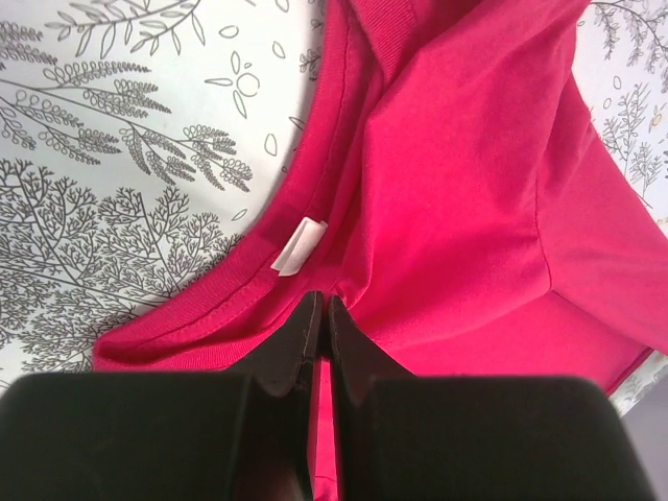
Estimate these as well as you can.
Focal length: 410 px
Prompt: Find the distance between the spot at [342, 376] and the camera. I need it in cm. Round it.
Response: Somewhere near 8 cm.

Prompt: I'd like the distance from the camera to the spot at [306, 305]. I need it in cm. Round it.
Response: Estimated at 13 cm.

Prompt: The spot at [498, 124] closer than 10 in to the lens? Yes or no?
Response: yes

